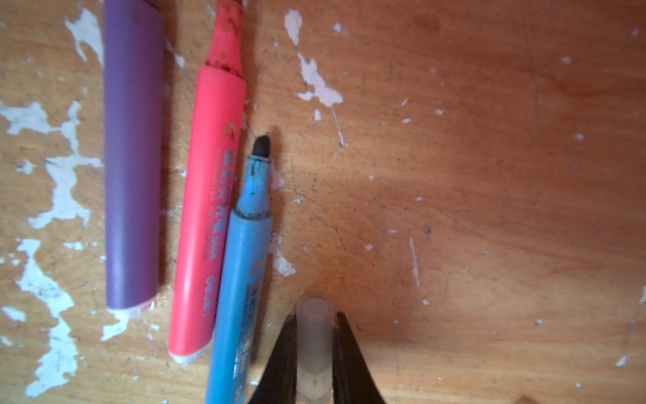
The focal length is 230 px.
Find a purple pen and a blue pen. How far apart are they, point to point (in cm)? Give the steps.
Purple pen: pixel (131, 157), depth ≈ 7.2 cm
Blue pen: pixel (245, 279), depth ≈ 7.9 cm
Offset in the image plane ≈ 5.2 cm
Depth offset = 7.9 − 7.2 = 0.7 cm
Straight-line distance = √(offset in the image plane² + depth offset²) = √(5.2² + 0.7²) = 5.2 cm
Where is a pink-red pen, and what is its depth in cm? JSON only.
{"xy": [209, 195], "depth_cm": 7.5}
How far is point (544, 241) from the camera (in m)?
0.09
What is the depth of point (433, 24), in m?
0.08
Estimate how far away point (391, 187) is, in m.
0.09
